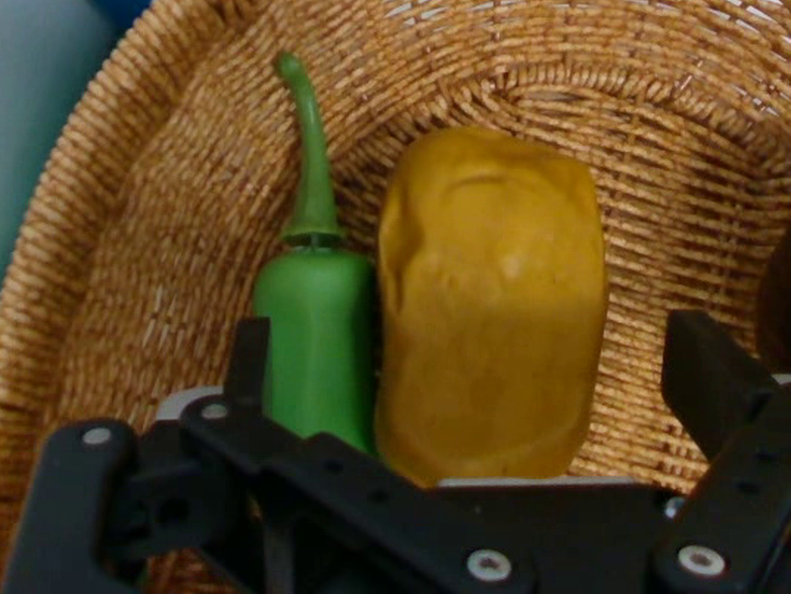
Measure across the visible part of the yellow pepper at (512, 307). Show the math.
True size ≈ 5.0 cm
Opposite edges: (382, 305), (606, 309)
Size in the image = √((606 − 382)² + (309 − 305)²) = 224 px
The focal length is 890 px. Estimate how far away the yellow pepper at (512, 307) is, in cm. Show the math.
Depth = focal length × true size / size in the image = 890 × 5.0 / 224 = 19.9 cm
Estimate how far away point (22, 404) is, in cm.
18.7
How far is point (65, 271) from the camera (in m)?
0.192
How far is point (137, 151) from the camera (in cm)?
20.2
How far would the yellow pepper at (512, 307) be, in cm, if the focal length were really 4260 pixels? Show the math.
Depth = focal length × true size / size in the image = 4260 × 5.0 / 224 = 95.1 cm
